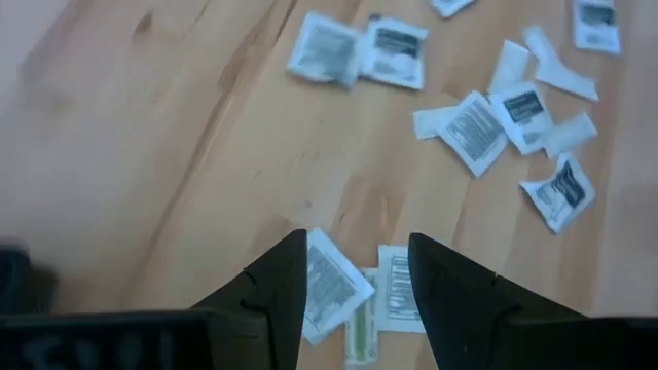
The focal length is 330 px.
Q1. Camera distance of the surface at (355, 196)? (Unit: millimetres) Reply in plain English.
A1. From the viewpoint of this photo, the surface at (355, 196) is 233 millimetres away.

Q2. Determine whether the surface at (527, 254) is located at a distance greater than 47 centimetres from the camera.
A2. no

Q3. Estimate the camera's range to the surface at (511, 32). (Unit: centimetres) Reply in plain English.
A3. The surface at (511, 32) appears at a camera distance of 28.8 centimetres.

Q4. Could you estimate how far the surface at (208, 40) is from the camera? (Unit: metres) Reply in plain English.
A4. The surface at (208, 40) lies at roughly 0.234 metres from the camera.

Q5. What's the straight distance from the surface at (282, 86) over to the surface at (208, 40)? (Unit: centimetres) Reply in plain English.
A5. Measured point to point, the surface at (282, 86) and the surface at (208, 40) are 6.1 centimetres apart.

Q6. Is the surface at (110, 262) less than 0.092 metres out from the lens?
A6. no

